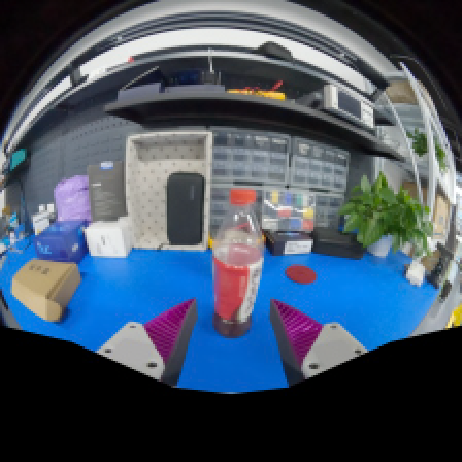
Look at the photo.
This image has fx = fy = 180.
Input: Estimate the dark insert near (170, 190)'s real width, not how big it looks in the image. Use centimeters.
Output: 10.2 centimetres
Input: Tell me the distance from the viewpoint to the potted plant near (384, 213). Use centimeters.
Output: 39.6 centimetres
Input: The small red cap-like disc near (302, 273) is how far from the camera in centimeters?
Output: 45.1 centimetres
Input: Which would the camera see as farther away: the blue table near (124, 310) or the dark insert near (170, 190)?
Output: The dark insert
